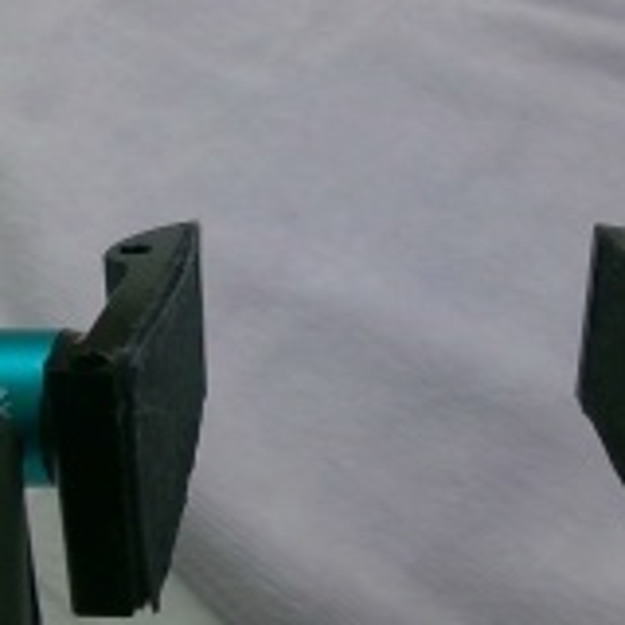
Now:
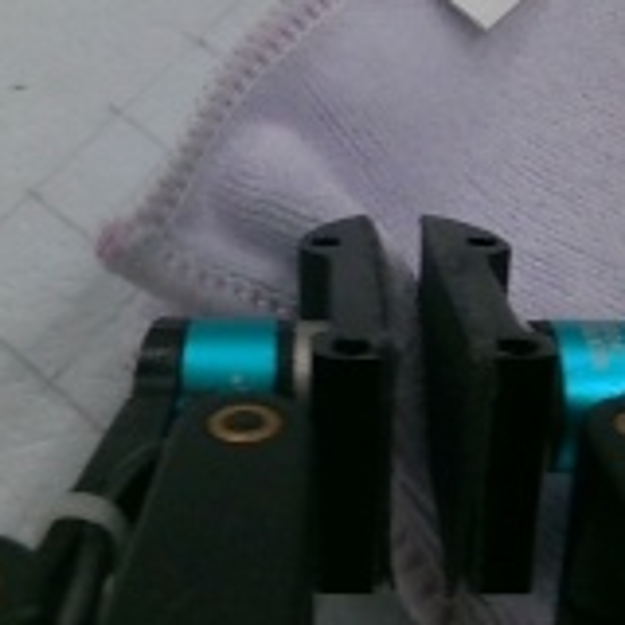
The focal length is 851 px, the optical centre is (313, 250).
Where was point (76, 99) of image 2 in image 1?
hidden
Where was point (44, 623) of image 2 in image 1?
on the gripper
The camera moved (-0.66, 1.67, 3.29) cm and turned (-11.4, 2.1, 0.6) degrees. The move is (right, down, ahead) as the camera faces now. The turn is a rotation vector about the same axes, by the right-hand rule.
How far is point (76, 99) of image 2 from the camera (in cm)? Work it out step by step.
Match in image 1: hidden, so can't triangulate
Depth by eye: about 14.0 cm
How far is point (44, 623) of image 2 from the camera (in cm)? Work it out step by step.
Match in image 1: it moves with the camera, so can't triangulate
Depth by eye: about 5.5 cm
